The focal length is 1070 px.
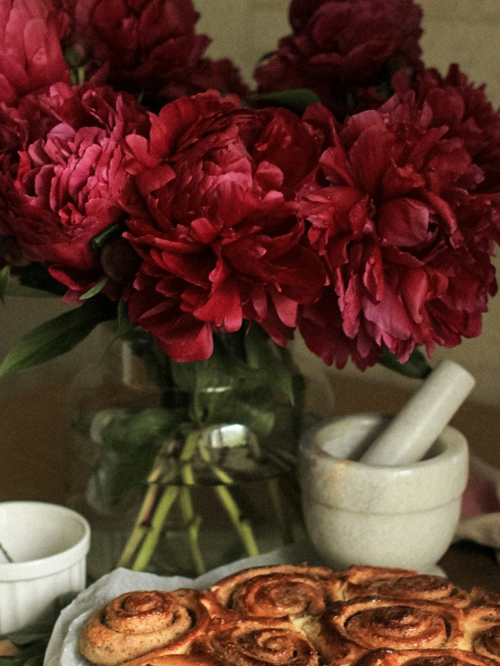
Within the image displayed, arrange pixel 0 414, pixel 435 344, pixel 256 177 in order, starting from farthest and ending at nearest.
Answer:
pixel 0 414 → pixel 435 344 → pixel 256 177

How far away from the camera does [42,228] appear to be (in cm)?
57

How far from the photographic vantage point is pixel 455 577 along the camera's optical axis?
29.5 inches

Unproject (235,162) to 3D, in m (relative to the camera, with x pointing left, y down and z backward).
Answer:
(0.01, -0.09, -0.54)

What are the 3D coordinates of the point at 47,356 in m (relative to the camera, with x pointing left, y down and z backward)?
(0.12, 0.01, -0.64)

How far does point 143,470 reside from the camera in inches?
28.2

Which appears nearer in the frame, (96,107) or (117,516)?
(96,107)

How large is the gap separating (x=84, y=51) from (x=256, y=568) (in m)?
0.33

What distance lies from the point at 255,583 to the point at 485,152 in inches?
11.4

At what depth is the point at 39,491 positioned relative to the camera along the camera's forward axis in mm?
880

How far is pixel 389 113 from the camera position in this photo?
0.61 meters

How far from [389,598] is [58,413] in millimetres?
558

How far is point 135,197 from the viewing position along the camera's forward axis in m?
0.57

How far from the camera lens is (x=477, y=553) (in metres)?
0.78

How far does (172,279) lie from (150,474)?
21cm

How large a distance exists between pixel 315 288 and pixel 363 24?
24 cm

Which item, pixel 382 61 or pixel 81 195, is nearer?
pixel 81 195

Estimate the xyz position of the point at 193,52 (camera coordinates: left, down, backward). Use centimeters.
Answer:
(4, -18, -70)

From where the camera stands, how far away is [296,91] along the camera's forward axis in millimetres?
656

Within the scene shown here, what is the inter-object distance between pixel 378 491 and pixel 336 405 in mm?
422

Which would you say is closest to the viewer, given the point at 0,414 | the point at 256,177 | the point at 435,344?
the point at 256,177

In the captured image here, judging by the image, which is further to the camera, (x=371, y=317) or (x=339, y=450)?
(x=339, y=450)

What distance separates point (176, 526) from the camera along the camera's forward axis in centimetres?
73
